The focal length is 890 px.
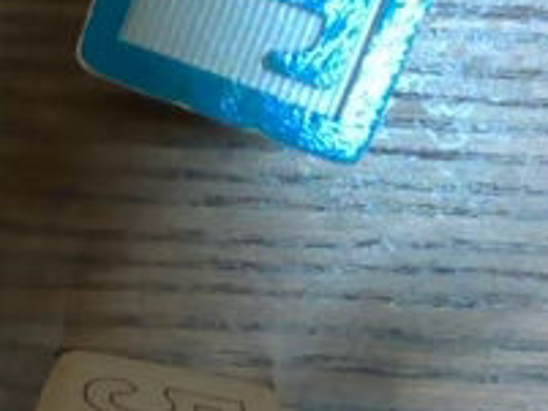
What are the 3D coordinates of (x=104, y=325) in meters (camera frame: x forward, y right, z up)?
(0.122, -0.024, -0.017)

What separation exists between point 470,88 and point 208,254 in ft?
0.135

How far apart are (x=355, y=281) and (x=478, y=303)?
17 mm

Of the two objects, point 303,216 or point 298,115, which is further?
point 303,216

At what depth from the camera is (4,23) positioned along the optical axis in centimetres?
11.5

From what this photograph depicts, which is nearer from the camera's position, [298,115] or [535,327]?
[298,115]

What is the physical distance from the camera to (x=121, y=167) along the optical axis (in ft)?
0.390

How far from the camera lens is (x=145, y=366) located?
0.397 ft

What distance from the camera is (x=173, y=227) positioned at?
0.121m

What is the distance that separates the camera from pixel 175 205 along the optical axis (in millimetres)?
120

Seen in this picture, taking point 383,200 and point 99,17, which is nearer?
point 99,17

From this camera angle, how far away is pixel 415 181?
0.402 ft

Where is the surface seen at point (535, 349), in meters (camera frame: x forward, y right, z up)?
(0.128, 0.034, -0.019)

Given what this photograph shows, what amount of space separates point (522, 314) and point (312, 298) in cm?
2.8

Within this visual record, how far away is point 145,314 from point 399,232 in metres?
0.036

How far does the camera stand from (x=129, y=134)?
0.388 ft

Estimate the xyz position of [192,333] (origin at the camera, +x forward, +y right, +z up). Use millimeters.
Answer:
(123, -12, -18)

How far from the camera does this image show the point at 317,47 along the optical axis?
0.087 meters

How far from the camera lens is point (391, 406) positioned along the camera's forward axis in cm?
12.7

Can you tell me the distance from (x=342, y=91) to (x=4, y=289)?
5.9cm

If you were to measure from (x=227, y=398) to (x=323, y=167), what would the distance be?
0.108 ft
